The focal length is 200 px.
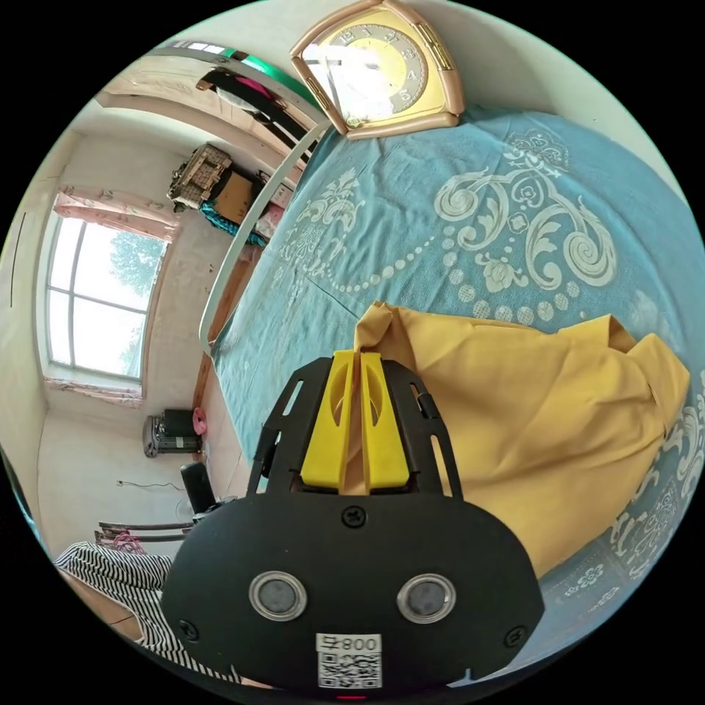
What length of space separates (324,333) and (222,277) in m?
0.41

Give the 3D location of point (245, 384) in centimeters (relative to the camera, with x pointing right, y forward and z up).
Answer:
(-25.0, 42.7, -6.1)

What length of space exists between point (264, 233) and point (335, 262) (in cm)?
167.9

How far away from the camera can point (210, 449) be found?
225.1 cm

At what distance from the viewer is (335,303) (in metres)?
0.29

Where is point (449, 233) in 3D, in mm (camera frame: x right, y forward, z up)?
(106, 191, 139)

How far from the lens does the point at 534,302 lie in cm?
13.4

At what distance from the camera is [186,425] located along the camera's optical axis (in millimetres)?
2427

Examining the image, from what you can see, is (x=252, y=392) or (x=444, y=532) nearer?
(x=444, y=532)

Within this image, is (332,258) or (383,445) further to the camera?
(332,258)

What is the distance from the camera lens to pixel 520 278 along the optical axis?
5.61 inches

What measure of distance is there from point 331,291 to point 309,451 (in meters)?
0.26

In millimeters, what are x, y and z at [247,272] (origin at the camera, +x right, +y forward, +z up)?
(-1233, 2052, 978)

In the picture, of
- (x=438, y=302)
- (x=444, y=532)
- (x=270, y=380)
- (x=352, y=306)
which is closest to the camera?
(x=444, y=532)

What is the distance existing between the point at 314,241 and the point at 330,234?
0.135 feet

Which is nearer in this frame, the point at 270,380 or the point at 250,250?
the point at 270,380

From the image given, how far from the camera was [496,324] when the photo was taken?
0.490 feet

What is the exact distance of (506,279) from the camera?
0.496 ft

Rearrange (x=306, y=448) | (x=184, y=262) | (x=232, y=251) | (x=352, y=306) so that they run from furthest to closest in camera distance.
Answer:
(x=184, y=262) → (x=232, y=251) → (x=352, y=306) → (x=306, y=448)

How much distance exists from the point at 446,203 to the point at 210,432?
10.436 feet

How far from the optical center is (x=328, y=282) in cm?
30.2

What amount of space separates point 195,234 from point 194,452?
3.06m

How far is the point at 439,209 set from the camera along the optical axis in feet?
0.66
